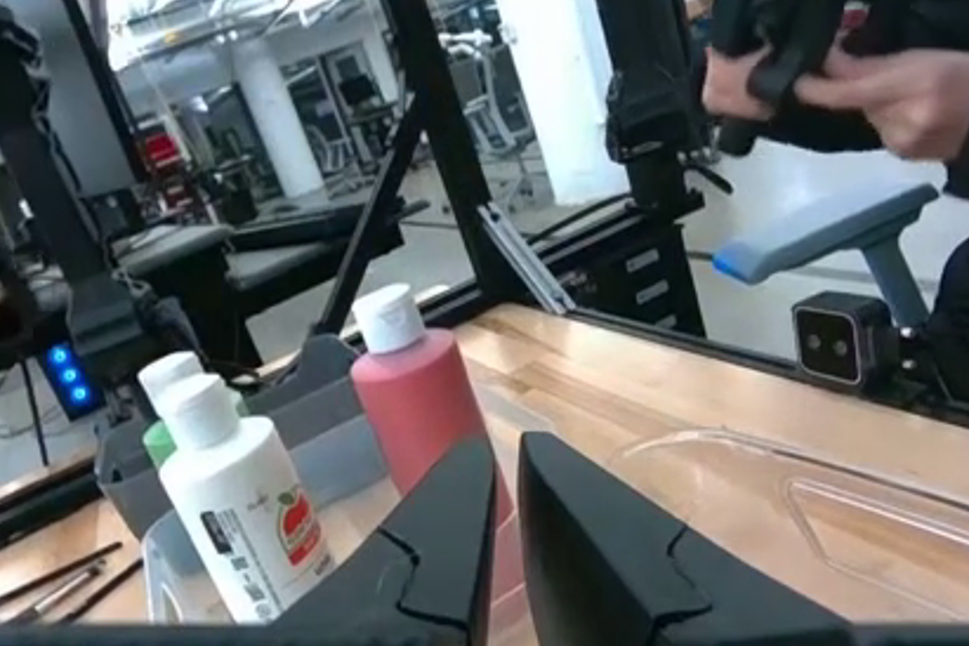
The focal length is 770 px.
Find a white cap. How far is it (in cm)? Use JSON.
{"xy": [196, 404], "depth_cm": 30.2}
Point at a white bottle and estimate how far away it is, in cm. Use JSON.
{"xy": [232, 484], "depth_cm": 30.3}
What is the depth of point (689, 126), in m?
0.88
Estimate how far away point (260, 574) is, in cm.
31.3
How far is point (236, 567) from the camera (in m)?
0.31
